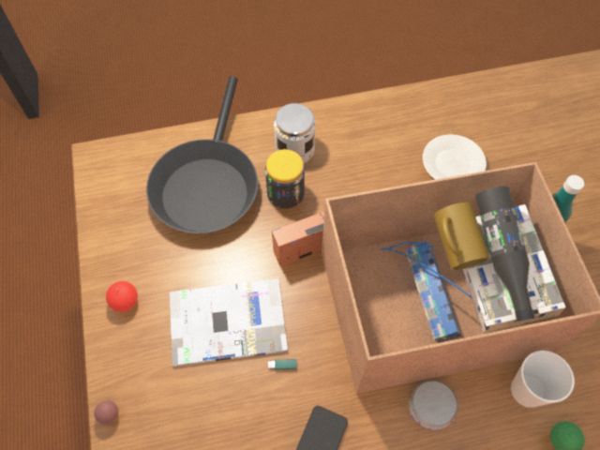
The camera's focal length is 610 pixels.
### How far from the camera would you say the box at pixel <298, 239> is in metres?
roughly 1.19 m

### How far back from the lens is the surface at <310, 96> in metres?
roughly 2.69 m

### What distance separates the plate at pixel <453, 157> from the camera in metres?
roughly 1.40 m

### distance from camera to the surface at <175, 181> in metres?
roughly 1.36 m

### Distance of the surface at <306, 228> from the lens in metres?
roughly 1.20 m

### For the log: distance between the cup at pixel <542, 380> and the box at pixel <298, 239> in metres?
roughly 0.53 m

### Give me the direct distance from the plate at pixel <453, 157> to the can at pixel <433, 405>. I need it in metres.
roughly 0.58 m

